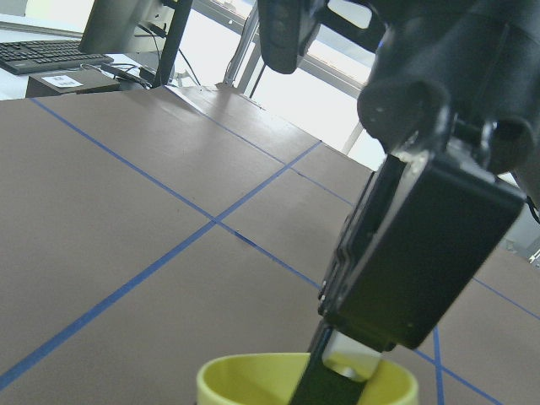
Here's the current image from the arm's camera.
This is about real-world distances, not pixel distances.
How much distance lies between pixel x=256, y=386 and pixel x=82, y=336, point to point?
I get 27.0 centimeters.
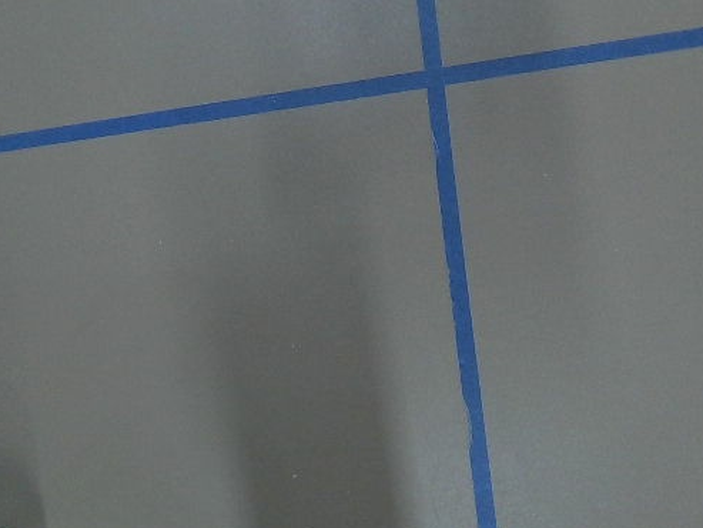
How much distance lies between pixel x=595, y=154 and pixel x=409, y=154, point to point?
I get 10.0 centimeters.
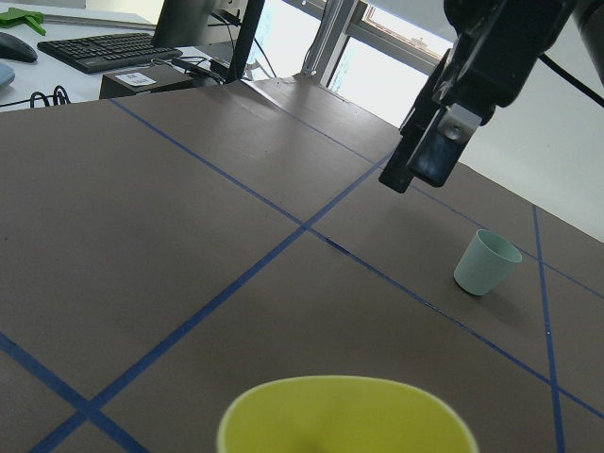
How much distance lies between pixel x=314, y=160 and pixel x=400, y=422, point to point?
I get 77.0 centimeters.
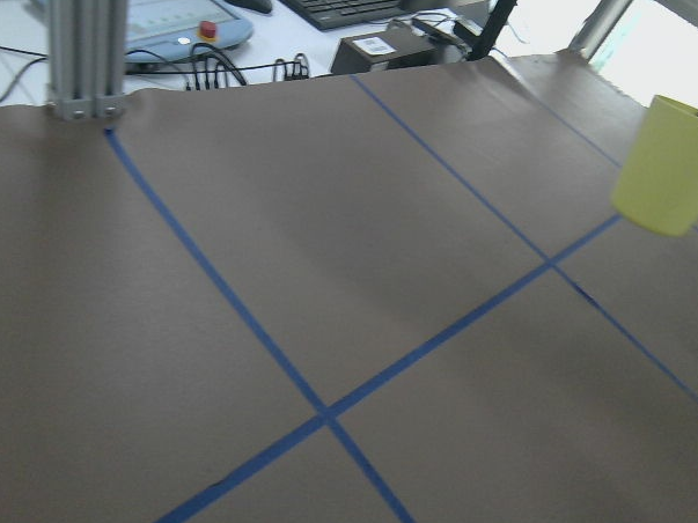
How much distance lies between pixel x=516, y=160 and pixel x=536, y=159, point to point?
I get 3.8 centimeters.
